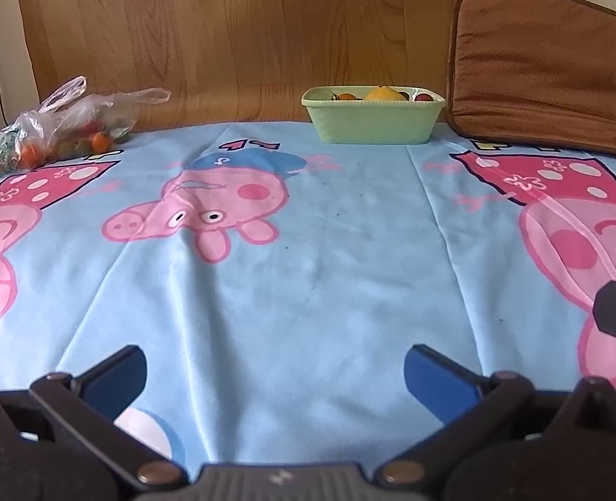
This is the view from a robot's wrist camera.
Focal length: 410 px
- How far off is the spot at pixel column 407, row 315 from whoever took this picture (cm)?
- 22.0 centimetres
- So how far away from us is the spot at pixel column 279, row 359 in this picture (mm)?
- 201 millimetres
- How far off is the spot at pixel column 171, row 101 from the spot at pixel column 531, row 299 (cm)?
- 61.2 centimetres
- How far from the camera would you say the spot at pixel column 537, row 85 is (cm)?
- 54.4 centimetres
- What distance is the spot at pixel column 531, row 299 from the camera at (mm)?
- 223 millimetres
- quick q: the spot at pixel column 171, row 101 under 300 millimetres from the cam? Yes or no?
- No
